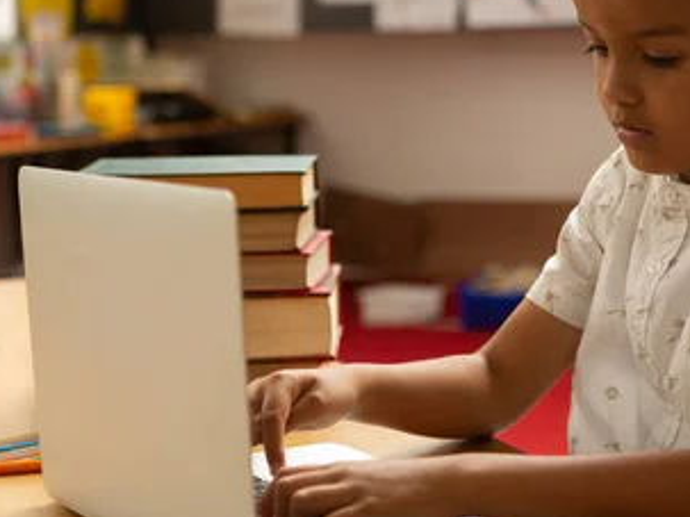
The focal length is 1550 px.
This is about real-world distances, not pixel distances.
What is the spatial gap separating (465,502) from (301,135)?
14.5 ft

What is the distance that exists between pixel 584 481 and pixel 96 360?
11.7 inches

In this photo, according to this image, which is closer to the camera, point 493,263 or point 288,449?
point 288,449

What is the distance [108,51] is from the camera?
5.02 m

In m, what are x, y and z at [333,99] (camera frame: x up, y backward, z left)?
(0.53, -5.18, 0.04)

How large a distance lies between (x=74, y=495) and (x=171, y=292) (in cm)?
25

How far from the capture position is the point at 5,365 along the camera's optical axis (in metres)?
1.50

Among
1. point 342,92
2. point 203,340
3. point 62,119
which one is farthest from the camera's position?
point 342,92

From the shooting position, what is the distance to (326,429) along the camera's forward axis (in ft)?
3.93

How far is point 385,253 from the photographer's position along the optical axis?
5.07 meters

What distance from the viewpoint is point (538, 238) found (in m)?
4.85

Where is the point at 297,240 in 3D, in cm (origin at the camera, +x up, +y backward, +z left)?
(2, -129, 4)

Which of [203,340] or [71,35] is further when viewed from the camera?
[71,35]

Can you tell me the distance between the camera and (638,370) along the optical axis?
1180mm

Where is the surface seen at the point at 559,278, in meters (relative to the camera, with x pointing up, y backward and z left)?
(-0.02, -1.28, -0.18)

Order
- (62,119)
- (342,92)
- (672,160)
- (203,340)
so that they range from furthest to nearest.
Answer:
(342,92) > (62,119) > (672,160) > (203,340)

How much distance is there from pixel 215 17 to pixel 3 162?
3.29 ft

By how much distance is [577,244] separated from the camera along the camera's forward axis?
1274 mm

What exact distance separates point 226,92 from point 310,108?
12.3 inches

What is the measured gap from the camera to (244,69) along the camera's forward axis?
5296 mm

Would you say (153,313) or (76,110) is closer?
(153,313)

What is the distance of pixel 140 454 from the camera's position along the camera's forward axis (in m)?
0.90

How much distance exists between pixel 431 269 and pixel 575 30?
90 cm
